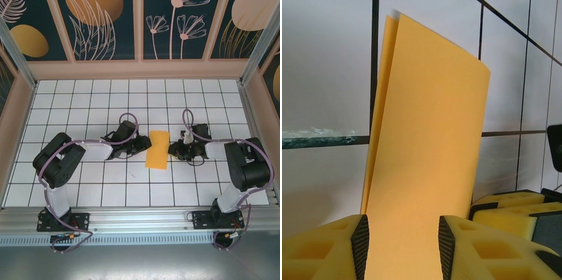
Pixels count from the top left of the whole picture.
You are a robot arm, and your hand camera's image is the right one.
sideways move needed to align with the paper located at [430, 146]?
1.7 centimetres right

Robot self-check: advance 10 centimetres in gripper direction; still short of the paper located at [430, 146]? Write 1 for yes and 0 for no.
0

